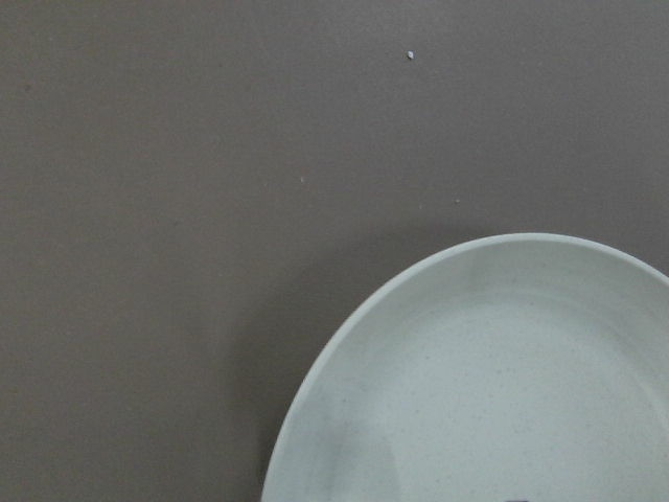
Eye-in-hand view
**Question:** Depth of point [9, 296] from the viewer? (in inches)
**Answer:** 6.3 inches.

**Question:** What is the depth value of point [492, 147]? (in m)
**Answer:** 0.206 meters.

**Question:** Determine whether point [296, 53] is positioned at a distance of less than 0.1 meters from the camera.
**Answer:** No.

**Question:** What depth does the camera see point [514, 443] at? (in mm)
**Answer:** 181 millimeters.

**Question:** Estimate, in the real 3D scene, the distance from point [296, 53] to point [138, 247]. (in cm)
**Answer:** 9.7 centimeters.

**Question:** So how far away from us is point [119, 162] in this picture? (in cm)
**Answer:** 17.4 centimeters.

